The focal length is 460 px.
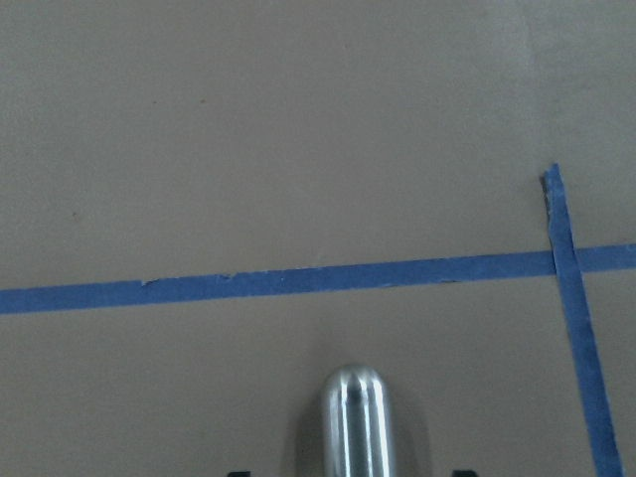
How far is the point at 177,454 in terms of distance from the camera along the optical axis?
0.554 feet

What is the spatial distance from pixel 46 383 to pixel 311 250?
11.3 cm

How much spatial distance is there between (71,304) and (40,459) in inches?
2.25

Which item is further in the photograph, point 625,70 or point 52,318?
point 625,70

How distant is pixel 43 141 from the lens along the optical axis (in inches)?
7.84

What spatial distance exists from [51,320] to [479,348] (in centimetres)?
16.7

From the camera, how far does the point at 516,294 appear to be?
7.19 inches

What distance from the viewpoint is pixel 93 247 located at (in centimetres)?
18.8

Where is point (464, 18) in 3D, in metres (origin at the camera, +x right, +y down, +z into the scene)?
(0.067, -0.103, 0.213)

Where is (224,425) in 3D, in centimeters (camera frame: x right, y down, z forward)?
(-3.5, 6.8, 17.1)

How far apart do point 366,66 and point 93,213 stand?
13.4cm

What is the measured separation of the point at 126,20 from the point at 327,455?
0.21 meters

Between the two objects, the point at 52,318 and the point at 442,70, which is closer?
the point at 52,318

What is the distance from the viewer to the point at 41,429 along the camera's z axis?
0.17 metres

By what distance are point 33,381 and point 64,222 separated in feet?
0.21

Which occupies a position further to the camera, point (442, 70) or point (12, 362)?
point (442, 70)

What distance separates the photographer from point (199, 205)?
192 millimetres

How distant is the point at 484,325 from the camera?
7.07 inches

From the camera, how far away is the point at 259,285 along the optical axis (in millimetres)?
184

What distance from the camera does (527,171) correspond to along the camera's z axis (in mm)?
195

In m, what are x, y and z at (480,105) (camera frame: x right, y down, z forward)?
(0.071, -0.059, 0.202)
